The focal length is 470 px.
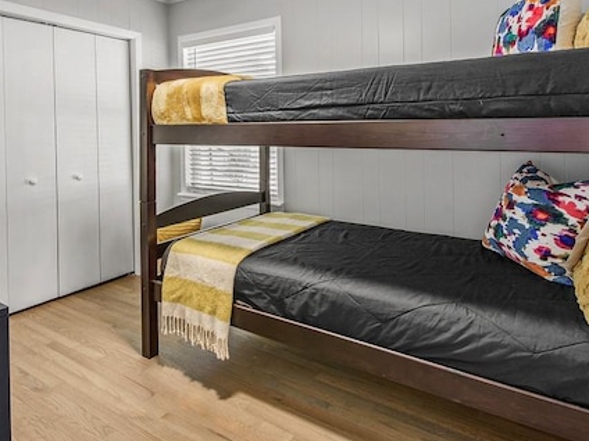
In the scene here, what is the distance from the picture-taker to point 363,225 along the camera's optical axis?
9.77ft

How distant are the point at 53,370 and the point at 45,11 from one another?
7.39ft

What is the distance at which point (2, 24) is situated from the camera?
9.23ft

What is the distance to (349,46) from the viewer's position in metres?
3.00

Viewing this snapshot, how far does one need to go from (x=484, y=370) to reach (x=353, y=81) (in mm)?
1070

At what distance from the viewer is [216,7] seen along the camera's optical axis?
3553 millimetres

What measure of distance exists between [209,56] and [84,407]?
8.80 ft

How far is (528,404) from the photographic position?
4.77 feet

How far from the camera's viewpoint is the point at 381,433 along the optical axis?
1.91 m

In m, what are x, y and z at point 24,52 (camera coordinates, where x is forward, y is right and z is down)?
(2.94, -1.75, -1.09)

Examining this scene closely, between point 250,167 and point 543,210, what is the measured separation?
2144 mm

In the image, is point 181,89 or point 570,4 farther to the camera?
point 181,89

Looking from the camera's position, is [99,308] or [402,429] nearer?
[402,429]

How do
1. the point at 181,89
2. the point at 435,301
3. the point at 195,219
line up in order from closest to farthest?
1. the point at 435,301
2. the point at 181,89
3. the point at 195,219

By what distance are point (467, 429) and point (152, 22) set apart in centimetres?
352

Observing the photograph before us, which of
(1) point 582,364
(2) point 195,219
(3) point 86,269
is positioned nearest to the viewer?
(1) point 582,364

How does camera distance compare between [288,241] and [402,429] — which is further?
[288,241]

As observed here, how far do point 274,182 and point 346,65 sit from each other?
0.97 meters

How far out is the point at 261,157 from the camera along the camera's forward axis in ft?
10.8

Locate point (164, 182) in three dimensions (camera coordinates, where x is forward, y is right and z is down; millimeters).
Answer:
(3921, -1097, -325)

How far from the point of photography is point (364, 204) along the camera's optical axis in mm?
3077

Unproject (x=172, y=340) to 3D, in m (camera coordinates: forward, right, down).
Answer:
(2.72, -0.70, 0.69)

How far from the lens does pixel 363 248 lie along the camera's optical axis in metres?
2.38
